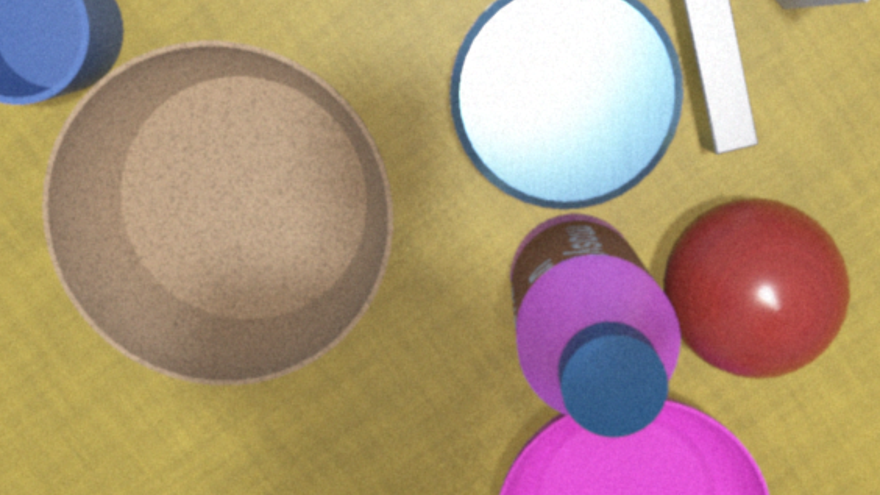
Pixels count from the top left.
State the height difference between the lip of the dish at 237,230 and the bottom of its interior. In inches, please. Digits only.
1.5

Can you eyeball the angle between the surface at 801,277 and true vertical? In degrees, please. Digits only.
66

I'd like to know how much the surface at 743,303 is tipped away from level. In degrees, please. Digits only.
23

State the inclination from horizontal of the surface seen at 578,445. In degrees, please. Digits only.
1

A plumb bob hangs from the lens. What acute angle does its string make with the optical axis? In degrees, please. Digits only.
13

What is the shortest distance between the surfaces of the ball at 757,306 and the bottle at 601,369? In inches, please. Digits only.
0.2

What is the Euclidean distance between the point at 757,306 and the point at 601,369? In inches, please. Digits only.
3.3

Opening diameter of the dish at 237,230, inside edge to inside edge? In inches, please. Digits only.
4.8

